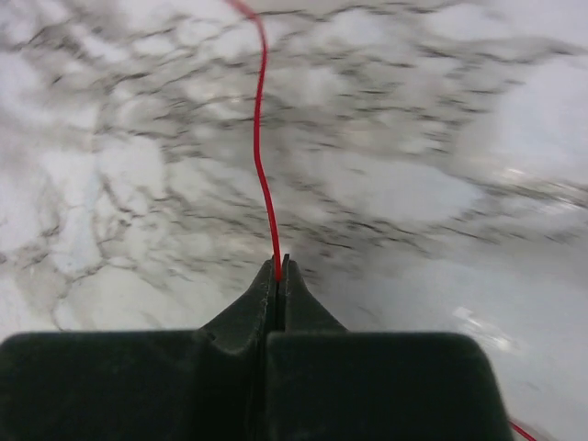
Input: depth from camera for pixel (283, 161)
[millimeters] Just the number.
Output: 158
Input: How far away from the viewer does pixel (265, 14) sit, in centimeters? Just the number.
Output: 15.2
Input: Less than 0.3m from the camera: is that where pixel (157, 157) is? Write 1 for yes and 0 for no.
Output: 1
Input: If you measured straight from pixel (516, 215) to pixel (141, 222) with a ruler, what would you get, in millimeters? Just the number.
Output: 171
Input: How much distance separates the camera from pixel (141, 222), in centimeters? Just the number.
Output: 18.5
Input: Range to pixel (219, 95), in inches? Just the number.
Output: 6.4
